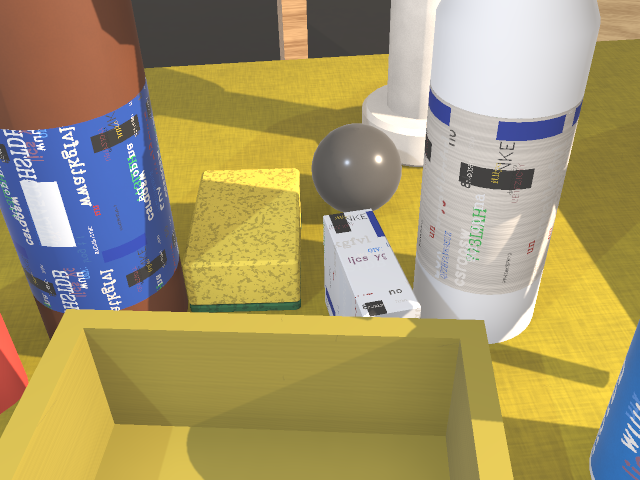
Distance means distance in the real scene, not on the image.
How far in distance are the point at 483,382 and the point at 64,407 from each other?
0.601 feet

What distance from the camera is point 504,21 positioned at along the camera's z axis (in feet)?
0.966

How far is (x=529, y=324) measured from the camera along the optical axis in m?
0.420

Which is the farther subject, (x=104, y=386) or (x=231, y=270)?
(x=231, y=270)

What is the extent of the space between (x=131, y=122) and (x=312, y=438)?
0.605 feet

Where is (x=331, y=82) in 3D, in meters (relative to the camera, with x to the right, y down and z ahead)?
(0.012, -0.163, 0.703)

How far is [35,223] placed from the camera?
0.340 metres

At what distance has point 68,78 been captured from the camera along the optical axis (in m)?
0.298

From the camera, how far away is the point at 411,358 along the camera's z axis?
31.9cm

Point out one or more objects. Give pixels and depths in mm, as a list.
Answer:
- sponge (245, 242): 425 mm

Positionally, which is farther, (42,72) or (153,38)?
(153,38)

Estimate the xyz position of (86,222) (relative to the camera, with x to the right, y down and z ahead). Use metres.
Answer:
(-0.117, -0.009, 0.341)

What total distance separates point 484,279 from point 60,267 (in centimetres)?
22.8

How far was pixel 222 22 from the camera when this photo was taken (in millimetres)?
3327

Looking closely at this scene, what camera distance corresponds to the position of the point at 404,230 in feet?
1.637

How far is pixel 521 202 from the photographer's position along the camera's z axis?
34.5 centimetres

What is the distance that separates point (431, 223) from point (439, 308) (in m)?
0.057

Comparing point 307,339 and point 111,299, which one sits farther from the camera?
point 111,299
